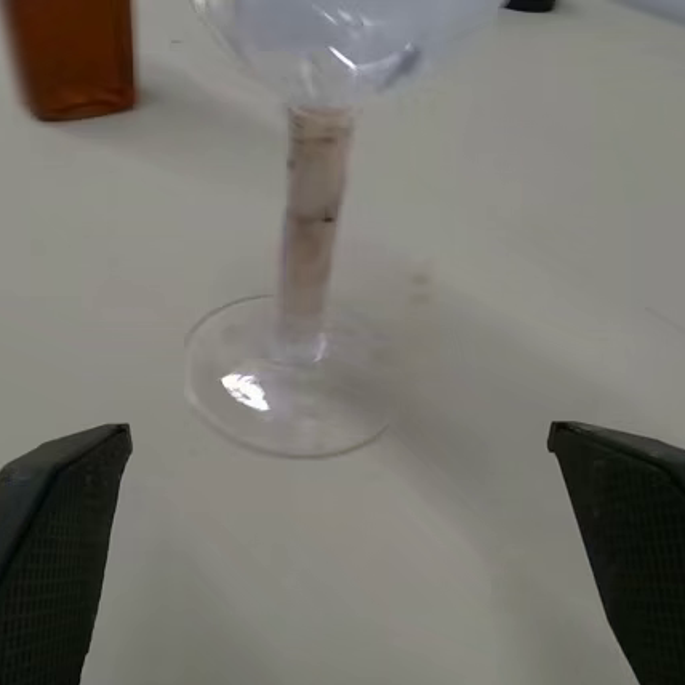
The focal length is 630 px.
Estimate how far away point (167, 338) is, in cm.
20.4
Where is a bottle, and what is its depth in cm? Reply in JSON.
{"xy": [71, 44], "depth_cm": 28.5}
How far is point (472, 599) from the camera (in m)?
0.14
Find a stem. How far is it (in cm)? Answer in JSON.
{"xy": [320, 132], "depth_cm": 13.0}
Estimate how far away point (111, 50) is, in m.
0.30
